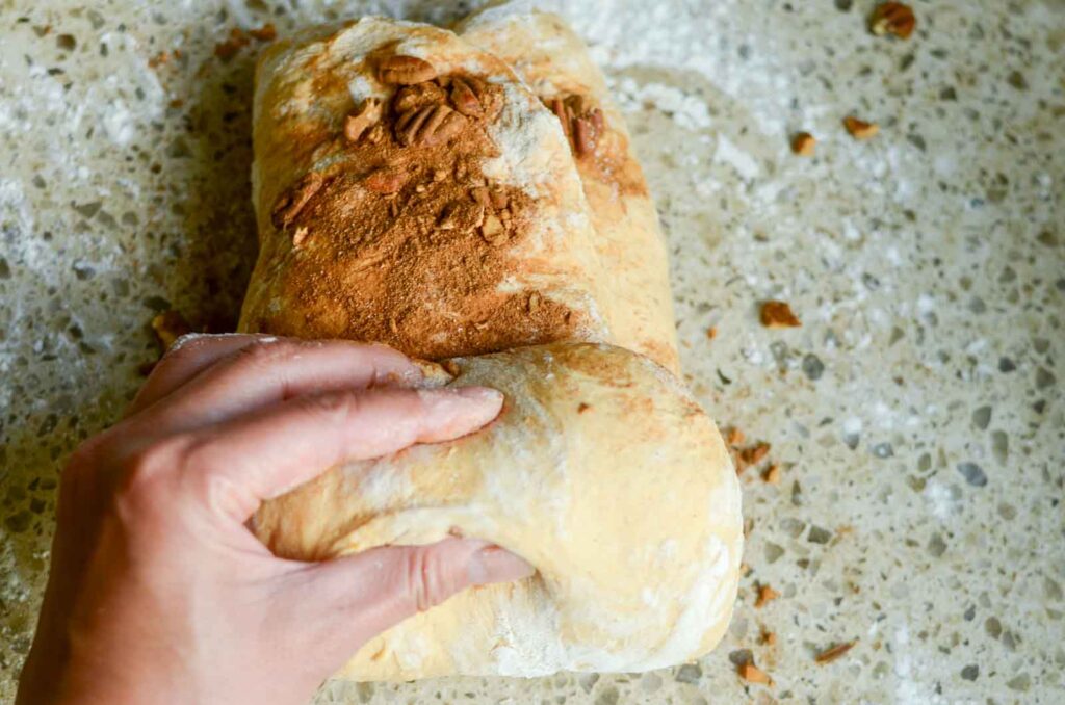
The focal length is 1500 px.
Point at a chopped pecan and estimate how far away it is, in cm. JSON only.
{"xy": [429, 126], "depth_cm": 45.4}
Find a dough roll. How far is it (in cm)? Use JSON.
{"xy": [513, 314], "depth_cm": 44.2}
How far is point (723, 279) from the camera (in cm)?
56.2
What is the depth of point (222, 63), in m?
0.559
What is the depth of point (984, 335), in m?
0.572
